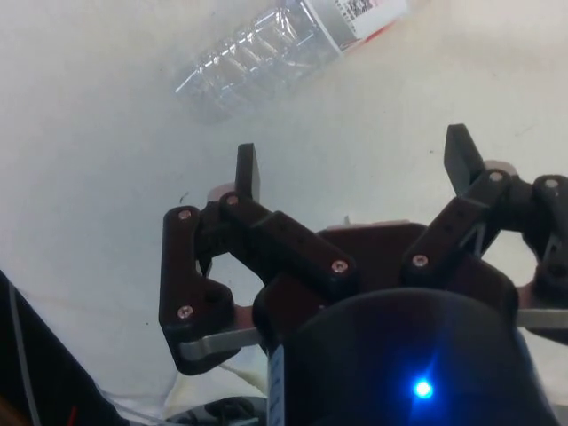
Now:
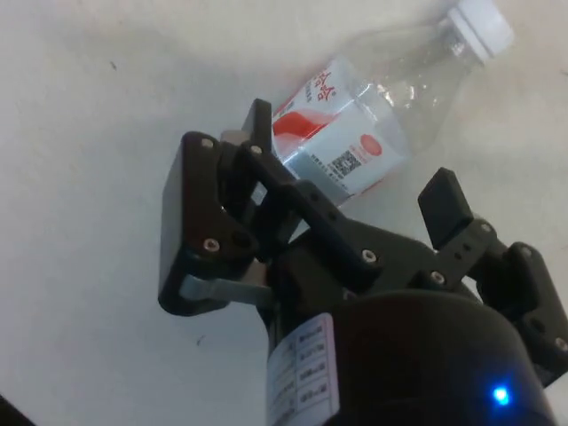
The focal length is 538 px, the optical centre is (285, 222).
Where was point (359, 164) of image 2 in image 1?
[371, 6]
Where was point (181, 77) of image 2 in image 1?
out of view
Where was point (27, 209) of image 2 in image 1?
[38, 36]
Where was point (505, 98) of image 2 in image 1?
out of view
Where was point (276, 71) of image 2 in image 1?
out of view
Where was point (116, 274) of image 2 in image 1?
[114, 118]
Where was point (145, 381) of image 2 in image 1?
[125, 236]
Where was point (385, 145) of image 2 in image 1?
out of view
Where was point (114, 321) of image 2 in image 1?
[104, 169]
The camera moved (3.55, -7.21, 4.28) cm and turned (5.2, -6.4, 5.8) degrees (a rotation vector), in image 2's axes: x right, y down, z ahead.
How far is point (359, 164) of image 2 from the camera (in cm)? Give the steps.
Match in image 1: (371, 6)
Lens distortion: small
With the camera's turn undone = (371, 6) rotated by (-5.2, 6.4, -5.8) degrees = (410, 46)
Parallax in y = 46 − 164 = -118 px
Pixels from centre = 46 − 222 = -176 px
Depth = (focal length × move down − pixels from centre × move ahead) ÷ parallax = (538 × (-7.21) − (-176) × 4.28) ÷ (-118) = (-3878.98 − (-753.28)) ÷ (-118) = -3125.7 ÷ (-118) = 26.5 cm
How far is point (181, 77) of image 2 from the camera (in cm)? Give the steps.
Match in image 1: out of view, so can't triangulate
Estimated depth ≈ 31.5 cm
